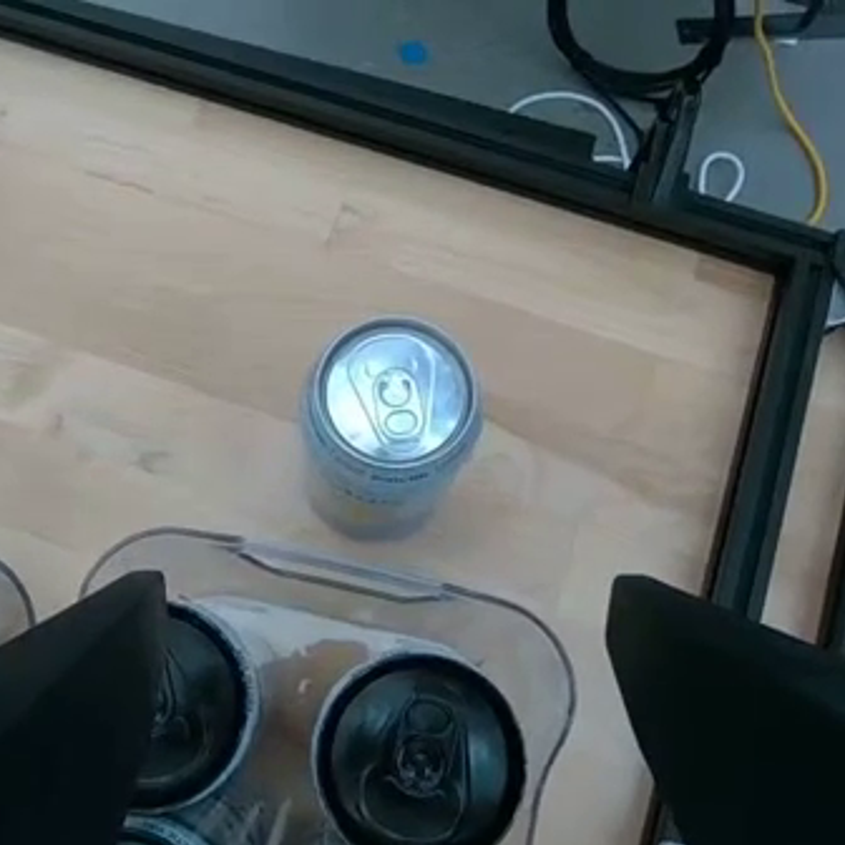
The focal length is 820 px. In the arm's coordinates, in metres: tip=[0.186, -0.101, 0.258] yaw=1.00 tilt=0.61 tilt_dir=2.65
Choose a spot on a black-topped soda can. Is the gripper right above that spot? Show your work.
Black-topped soda can: at (416, 738)
Going straight down, the gripper lands at: (373, 646)
Error right in the picture ≈ 0.009 m
Error up in the picture ≈ -0.027 m
Picture right, in the arm's axes = (cos(yaw), sin(yaw)) = (cos(1.00), sin(1.00)) = (0.540, 0.841)
Picture up, in the arm's axes = (-sin(yaw), cos(yaw)) = (-0.841, 0.540)
Move = error right × picture right + error up × picture up = 0.009 × (0.540, 0.841) + (-0.027) × (-0.841, 0.540) = (0.028, -0.007) m
Target = tip + move = (0.186, -0.101) + (0.028, -0.007) = (0.214, -0.108) m
Length of the move = √(0.028² + (-0.007)²) = 0.029 m
Lined up (within 0.02 m)? 0.029 ≥ 0.02, so no
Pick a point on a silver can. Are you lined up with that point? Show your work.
Silver can: at (393, 418)
Going straight down, the gripper lands at: (373, 646)
Error right in the picture ≈ 0.006 m
Error up in the picture ≈ 0.072 m
Picture right, in the arm's axes = (cos(yaw), sin(yaw)) = (cos(1.00), sin(1.00)) = (0.540, 0.841)
Picture up, in the arm's axes = (-sin(yaw), cos(yaw)) = (-0.841, 0.540)
Move = error right × picture right + error up × picture up = 0.006 × (0.540, 0.841) + 0.072 × (-0.841, 0.540) = (-0.057, 0.044) m
Target = tip + move = (0.186, -0.101) + (-0.057, 0.044) = (0.129, -0.057) m
Length of the move = √((-0.057)² + 0.044²) = 0.072 m
Lined up (within 0.02 m)? 0.072 ≥ 0.02, so no
